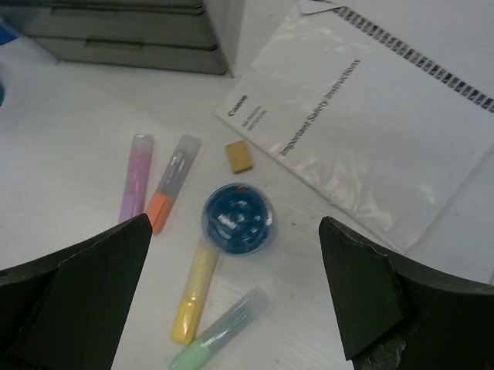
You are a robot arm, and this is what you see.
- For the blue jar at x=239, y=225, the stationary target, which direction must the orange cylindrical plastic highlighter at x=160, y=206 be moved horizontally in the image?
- right
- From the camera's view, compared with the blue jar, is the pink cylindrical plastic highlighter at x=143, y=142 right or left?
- left
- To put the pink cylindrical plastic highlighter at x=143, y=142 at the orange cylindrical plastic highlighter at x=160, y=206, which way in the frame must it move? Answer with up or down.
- down
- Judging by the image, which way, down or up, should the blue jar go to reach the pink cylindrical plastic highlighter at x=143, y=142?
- up
